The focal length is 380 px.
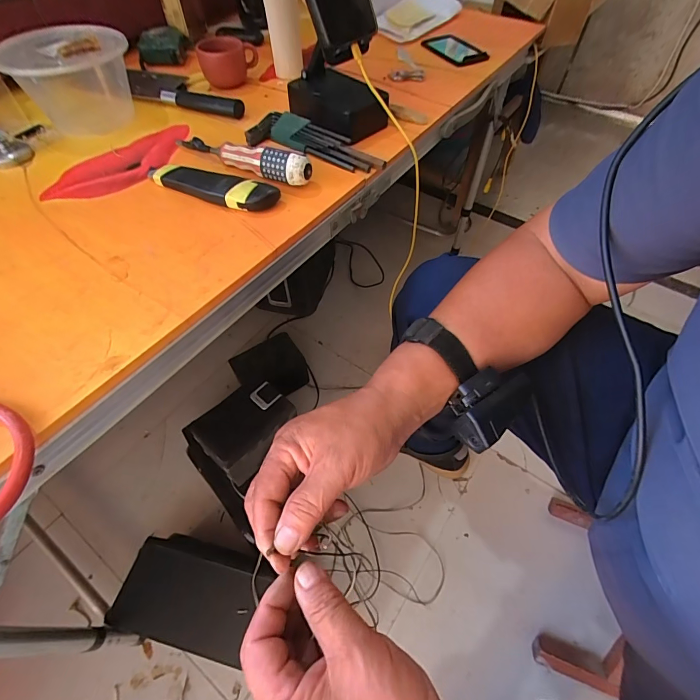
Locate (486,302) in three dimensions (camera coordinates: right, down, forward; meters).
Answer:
(0.109, -0.038, 0.299)

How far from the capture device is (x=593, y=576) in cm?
65.5

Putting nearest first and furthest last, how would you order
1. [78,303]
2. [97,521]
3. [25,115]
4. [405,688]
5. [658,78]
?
[405,688] → [78,303] → [25,115] → [97,521] → [658,78]

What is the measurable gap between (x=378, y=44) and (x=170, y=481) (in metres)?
0.875

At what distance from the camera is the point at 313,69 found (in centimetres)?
46.4

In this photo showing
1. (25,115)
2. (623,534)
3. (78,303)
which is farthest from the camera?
(25,115)

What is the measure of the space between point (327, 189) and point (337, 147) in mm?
64

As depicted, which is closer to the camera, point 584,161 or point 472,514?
point 472,514

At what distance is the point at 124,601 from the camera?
532mm

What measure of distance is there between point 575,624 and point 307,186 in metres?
0.789

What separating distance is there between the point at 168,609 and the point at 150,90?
0.731 m

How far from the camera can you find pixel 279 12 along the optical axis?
0.517 meters

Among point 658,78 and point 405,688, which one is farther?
point 658,78

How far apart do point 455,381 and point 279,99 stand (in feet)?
1.581

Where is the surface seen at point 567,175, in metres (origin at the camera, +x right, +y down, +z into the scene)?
(0.788, -0.632, 1.362)

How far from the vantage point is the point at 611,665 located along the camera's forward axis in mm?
576

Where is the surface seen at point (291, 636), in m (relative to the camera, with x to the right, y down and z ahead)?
(-0.038, 0.184, 0.241)

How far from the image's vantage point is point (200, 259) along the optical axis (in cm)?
34.4

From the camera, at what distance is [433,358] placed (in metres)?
0.289

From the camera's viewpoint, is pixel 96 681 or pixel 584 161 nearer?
pixel 96 681

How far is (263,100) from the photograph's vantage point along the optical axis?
0.542 m

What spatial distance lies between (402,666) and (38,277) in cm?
39.9

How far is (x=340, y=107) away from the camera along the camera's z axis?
42.9 cm
